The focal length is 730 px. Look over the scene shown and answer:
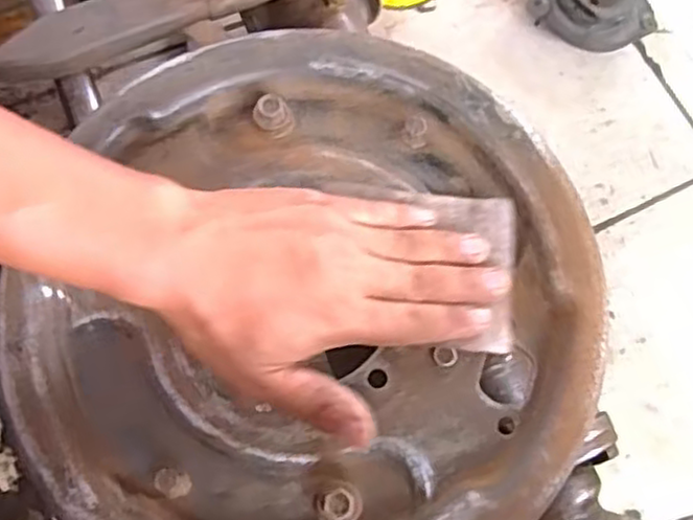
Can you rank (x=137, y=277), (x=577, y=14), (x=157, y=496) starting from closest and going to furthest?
(x=137, y=277) → (x=157, y=496) → (x=577, y=14)

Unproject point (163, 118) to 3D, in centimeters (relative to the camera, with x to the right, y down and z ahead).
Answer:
(-10.1, -7.8, 40.3)

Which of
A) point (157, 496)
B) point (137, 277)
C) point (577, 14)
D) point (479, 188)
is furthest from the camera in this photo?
point (577, 14)

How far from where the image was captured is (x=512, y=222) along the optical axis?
38.3cm

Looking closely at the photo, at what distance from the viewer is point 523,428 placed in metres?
0.354

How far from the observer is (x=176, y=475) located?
13.43 inches

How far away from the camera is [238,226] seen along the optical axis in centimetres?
32.8

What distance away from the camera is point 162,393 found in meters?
0.365

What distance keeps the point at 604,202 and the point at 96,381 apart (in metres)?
0.608

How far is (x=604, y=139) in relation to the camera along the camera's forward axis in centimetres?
82.7

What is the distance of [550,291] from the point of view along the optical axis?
37.0cm

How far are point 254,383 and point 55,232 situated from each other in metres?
0.107

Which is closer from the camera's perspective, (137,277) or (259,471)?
(137,277)

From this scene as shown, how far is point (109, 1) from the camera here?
0.424m

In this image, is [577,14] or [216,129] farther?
[577,14]

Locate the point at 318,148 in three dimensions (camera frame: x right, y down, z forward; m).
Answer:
(-0.016, -0.062, 0.404)

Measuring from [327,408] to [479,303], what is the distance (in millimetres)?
94

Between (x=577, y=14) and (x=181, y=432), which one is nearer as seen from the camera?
(x=181, y=432)

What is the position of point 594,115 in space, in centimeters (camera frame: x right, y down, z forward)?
(28.3, -16.5, 83.5)

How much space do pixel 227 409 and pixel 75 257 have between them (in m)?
0.111

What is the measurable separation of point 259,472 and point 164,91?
0.209 meters

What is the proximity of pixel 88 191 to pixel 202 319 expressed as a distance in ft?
0.238

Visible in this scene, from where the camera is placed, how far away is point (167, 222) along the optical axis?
12.11 inches
